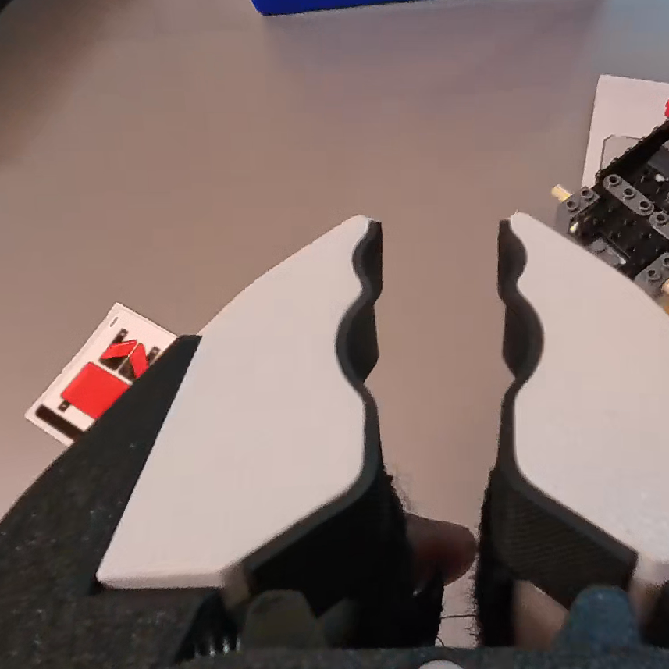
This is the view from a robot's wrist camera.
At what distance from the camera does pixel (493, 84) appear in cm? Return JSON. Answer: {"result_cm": 27.6}
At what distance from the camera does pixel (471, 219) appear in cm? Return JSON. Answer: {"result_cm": 25.2}
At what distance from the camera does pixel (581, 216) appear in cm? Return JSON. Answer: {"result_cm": 22.6}
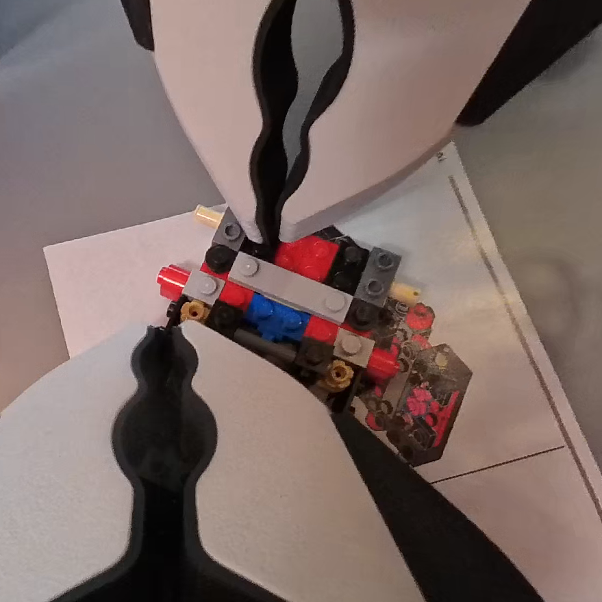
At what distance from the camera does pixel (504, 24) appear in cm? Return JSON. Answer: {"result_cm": 9.5}
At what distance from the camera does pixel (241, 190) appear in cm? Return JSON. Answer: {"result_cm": 12.8}
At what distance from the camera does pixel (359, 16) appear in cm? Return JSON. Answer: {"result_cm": 9.7}
